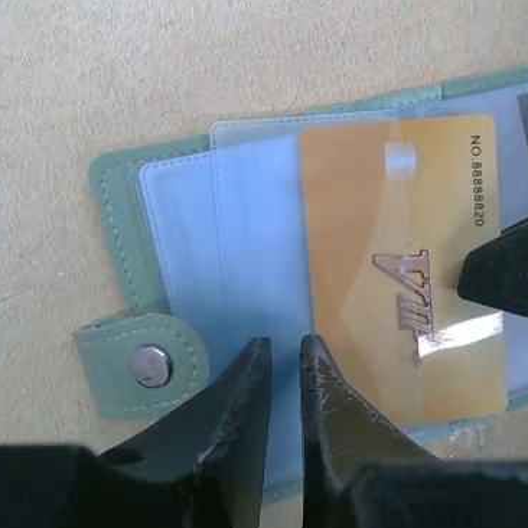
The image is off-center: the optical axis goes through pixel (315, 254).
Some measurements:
Input: from the fingertips to the orange-gold card, what's the x, y, z offset in mm? axes are x right, y down, z forward.
Output: 31, -41, 7
